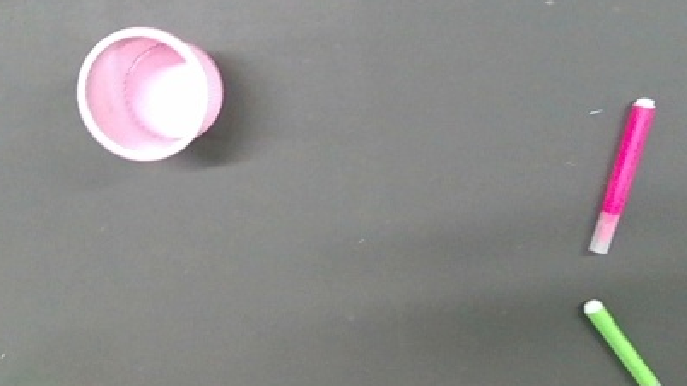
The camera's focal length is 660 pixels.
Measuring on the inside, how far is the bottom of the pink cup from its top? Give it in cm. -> Around 10 centimetres
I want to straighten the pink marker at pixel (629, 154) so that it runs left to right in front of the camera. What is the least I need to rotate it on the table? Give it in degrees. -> Around 77°
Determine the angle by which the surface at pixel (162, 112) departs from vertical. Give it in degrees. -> Around 86°
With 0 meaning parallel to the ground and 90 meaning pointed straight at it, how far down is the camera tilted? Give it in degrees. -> Around 81°
